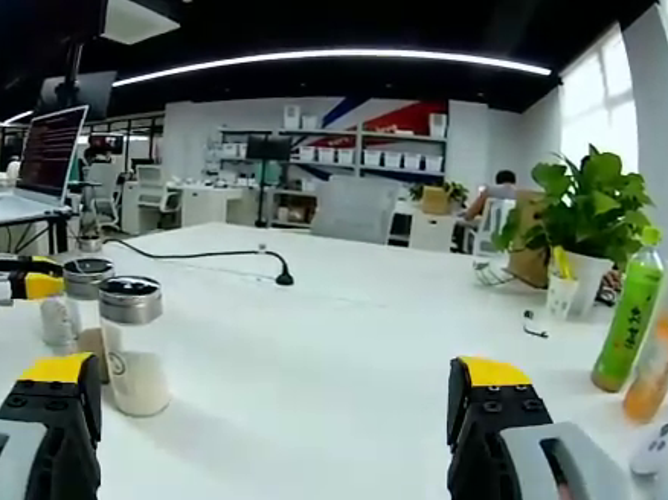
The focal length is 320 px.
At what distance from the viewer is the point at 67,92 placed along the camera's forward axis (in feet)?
1.86

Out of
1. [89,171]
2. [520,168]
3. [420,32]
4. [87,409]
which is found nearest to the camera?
[87,409]

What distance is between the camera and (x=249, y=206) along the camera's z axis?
427.9 centimetres

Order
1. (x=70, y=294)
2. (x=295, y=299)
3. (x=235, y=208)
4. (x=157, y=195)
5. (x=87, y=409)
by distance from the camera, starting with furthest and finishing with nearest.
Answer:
(x=235, y=208)
(x=157, y=195)
(x=295, y=299)
(x=70, y=294)
(x=87, y=409)

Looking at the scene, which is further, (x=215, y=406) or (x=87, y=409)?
(x=215, y=406)

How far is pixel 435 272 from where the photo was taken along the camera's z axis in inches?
34.56

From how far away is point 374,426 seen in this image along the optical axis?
273mm

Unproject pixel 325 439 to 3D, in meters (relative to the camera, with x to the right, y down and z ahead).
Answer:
(0.000, 0.168, 0.249)

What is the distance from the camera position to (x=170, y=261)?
27.14 inches

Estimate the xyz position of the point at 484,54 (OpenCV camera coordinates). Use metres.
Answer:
(1.983, -2.291, 3.127)

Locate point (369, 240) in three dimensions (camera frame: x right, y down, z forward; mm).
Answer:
(180, -48, 1608)

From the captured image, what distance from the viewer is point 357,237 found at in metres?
1.64

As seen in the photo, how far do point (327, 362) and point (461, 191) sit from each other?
300.9 centimetres

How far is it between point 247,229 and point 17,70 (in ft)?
3.37

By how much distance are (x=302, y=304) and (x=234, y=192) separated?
3.60m

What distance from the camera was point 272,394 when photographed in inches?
11.97

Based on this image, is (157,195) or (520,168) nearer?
(157,195)

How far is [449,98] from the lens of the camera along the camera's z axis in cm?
473.8

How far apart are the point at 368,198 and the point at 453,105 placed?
13.220 feet

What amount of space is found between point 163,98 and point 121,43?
2030 millimetres

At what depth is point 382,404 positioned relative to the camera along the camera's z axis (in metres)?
0.31

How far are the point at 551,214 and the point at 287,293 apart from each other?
61.5 centimetres

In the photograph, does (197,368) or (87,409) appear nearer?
(87,409)
